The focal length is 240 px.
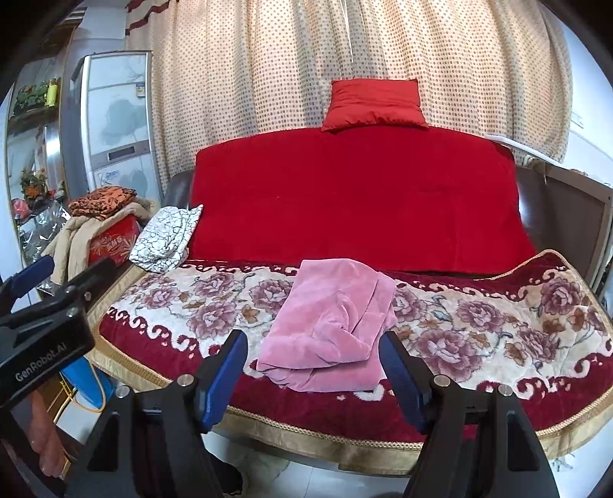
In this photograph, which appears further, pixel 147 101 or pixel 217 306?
pixel 147 101

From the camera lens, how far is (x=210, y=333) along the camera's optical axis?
1.582 ft

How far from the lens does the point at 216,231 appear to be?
2.945 feet

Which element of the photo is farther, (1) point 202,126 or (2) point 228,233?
(1) point 202,126

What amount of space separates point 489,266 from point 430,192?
31.7cm

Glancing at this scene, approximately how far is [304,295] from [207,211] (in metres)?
0.727

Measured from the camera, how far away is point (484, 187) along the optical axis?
0.628 metres

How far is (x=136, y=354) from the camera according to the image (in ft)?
1.514

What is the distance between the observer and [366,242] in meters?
0.742

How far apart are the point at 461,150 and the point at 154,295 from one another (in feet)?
3.867

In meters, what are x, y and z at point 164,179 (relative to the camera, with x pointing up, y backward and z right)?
(0.586, -1.227, -0.947)

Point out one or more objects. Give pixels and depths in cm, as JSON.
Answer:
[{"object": "floral sofa blanket", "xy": [215, 306], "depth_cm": 57.9}]

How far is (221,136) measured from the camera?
3.519 feet

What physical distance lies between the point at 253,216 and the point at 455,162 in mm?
776

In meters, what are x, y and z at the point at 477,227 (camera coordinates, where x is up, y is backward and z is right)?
(0.140, -0.630, 0.555)

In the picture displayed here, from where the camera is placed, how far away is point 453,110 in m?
0.758

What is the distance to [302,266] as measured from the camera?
57.1 centimetres

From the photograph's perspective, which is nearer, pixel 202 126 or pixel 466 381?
pixel 466 381
